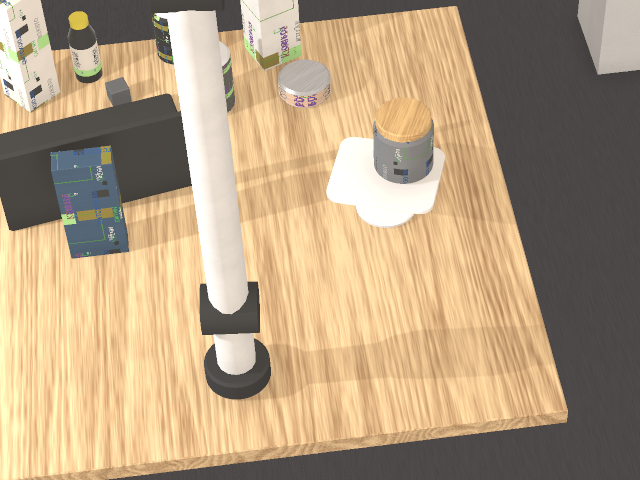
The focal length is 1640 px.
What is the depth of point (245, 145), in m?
2.577
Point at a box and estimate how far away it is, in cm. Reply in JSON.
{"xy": [90, 201], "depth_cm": 234.7}
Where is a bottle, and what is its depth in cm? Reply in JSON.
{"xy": [84, 48], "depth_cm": 263.1}
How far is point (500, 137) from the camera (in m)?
3.614
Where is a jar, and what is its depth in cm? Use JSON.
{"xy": [403, 140], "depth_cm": 233.8}
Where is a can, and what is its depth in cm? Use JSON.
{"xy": [304, 83], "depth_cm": 261.5}
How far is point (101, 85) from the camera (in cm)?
268.2
